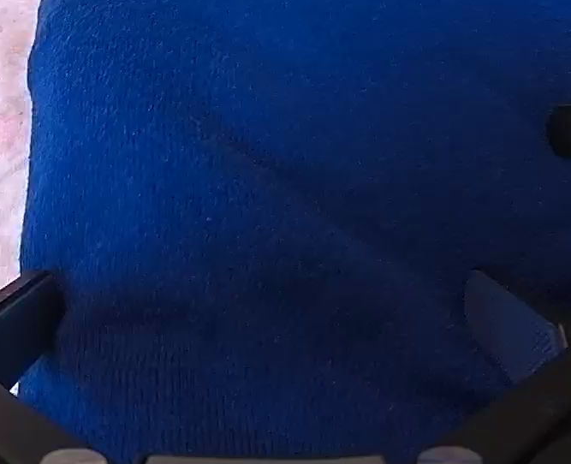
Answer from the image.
**Checking: how far is the folded blue knit garment at (314, 101) from my camera right now (centimetres)? Round it.**
That's 17cm.

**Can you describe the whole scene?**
A close-up view shows a blue, finely ribbed fabric item filling nearly the whole frame, with soft creases and shadows across it. Dark gripper fingers reach in from the lower left and lower right, and a strip of pale pinkish surface shows along the left edge. A small dark rounded shape is also visible at the right edge.

**What is the depth value of the surface at (58, 330) (centimetres)? Round it.**
Somewhere near 13cm.

**How far is the surface at (164, 100) from where the picture was taken (centimetres)? Round it.**
Roughly 16cm.

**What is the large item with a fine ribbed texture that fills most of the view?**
It is a piece of soft fabric, possibly a folded garment or towel.

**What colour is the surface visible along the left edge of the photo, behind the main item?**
Pale pink or whitish

